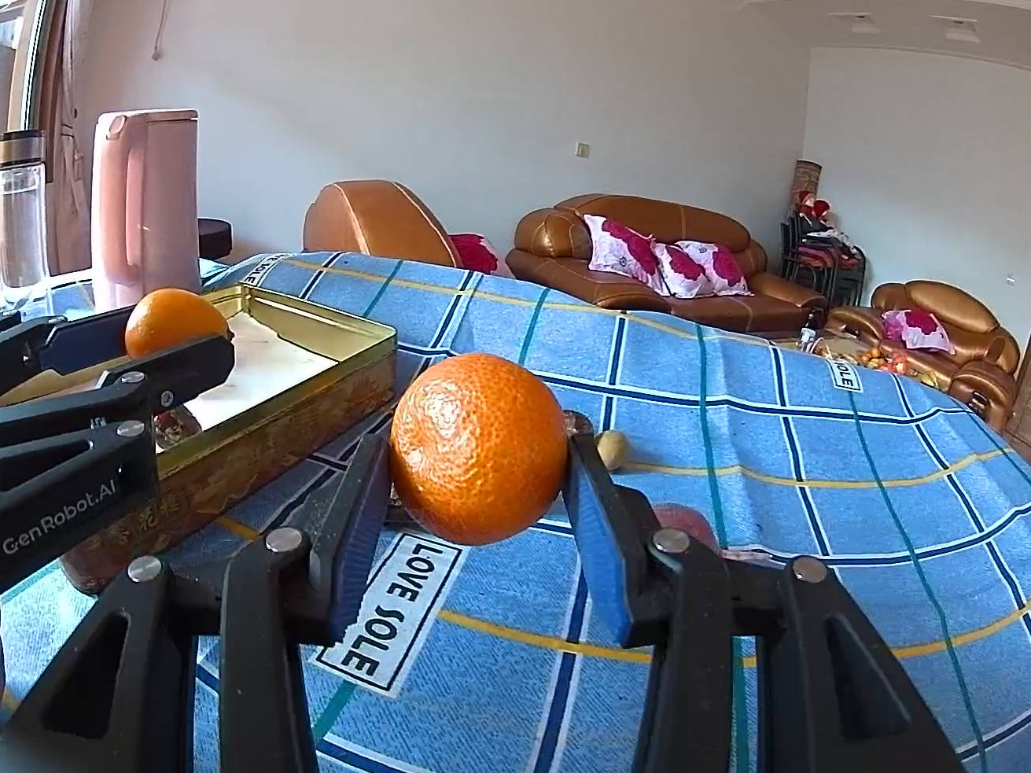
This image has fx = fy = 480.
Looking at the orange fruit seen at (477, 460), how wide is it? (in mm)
approx. 41 mm

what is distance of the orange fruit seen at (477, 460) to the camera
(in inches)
approx. 3.9 in

